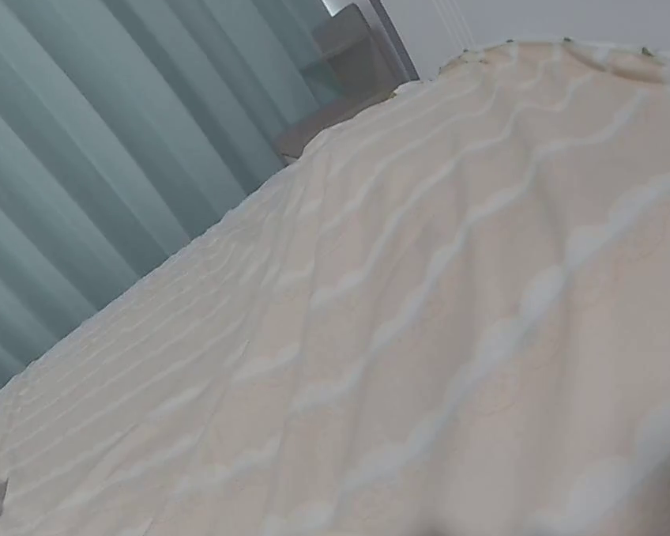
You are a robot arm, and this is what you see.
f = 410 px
I need the depth offset of point 212,62 relative to point 307,293, please.
Answer: It's 819 mm farther away.
Estimate the distance from the camera to point 535,500.
Answer: I'd say 129 mm.
checking depth order, point 144,248 or point 159,500 nearer the camera?
Answer: Point 159,500 sits closer.
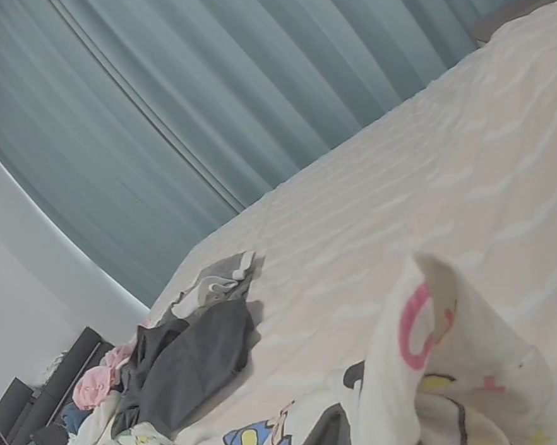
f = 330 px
I need the depth offset of point 185,323 relative to point 340,263, please.
Answer: It's 148 mm farther away.
Estimate the distance from the camera to point 492,169.
Answer: I'd say 303 mm.
checking depth order, point 235,144 or point 487,124 nearer the camera?
Answer: Point 487,124 sits closer.
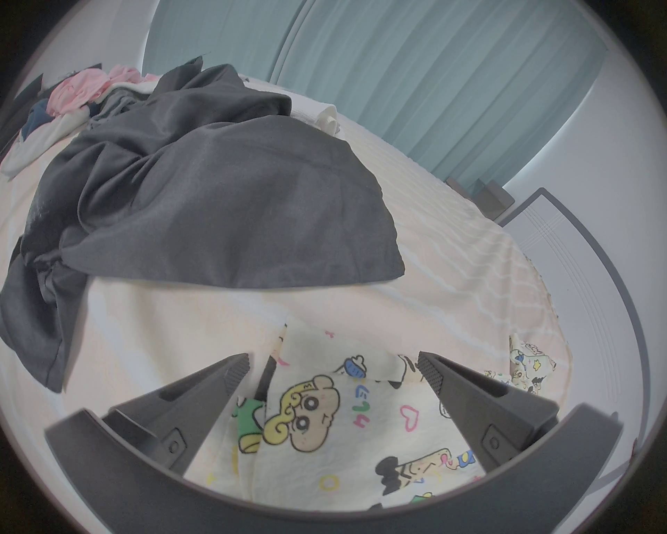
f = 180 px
I need the depth offset of point 418,331 relative to point 307,201, please.
Answer: It's 23 mm farther away.
Estimate the distance from the camera to point 290,416.
Answer: I'd say 79 mm.
checking depth order, point 192,321 or point 470,262 nearer the camera?
Answer: Point 192,321 sits closer.
